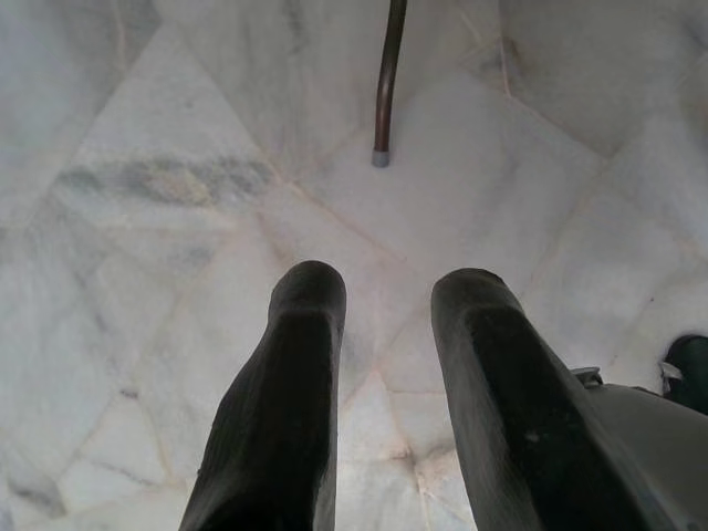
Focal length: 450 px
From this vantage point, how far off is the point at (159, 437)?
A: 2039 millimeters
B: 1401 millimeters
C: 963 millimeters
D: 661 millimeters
D: 661 millimeters
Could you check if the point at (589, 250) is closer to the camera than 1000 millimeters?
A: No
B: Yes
B: Yes
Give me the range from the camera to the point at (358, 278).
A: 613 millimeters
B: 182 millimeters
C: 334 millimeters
A: 613 millimeters
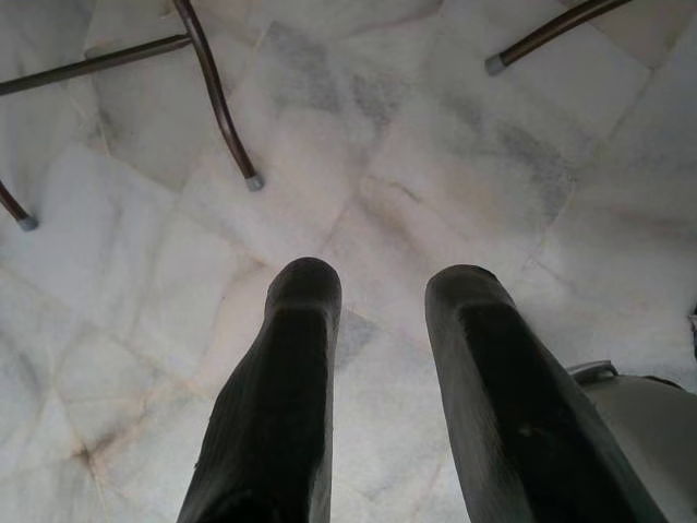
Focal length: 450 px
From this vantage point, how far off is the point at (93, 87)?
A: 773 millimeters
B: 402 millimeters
A: 773 millimeters
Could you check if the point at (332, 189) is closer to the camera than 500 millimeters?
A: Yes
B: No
B: No
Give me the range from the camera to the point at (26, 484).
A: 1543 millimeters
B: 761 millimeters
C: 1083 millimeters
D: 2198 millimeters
B: 761 millimeters
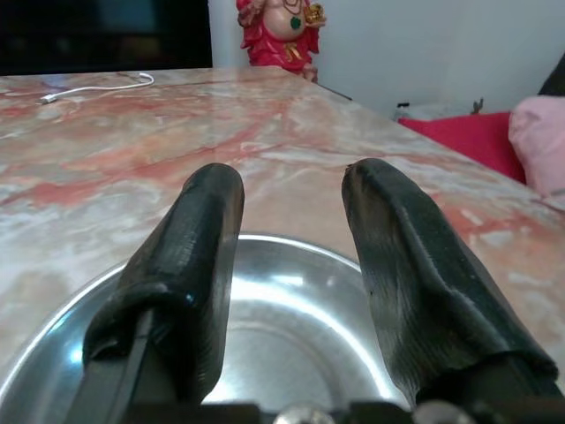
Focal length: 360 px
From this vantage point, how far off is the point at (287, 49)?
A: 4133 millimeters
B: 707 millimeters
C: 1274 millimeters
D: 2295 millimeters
C: 1274 millimeters
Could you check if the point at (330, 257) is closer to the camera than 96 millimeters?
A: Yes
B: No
B: No
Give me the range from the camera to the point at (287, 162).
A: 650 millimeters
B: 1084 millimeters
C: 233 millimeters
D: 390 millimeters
D: 390 millimeters
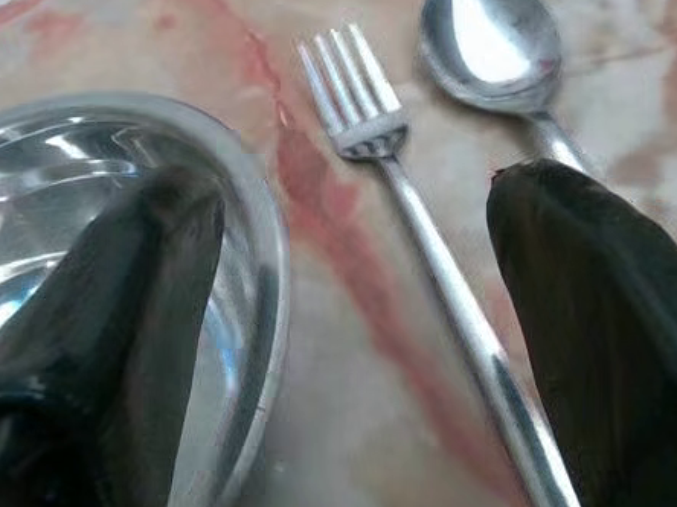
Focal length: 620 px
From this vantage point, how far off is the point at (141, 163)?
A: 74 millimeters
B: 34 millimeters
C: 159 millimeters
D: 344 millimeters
C: 159 millimeters
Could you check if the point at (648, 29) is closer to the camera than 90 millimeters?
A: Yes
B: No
B: No
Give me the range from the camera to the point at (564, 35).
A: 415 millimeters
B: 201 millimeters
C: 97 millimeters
B: 201 millimeters
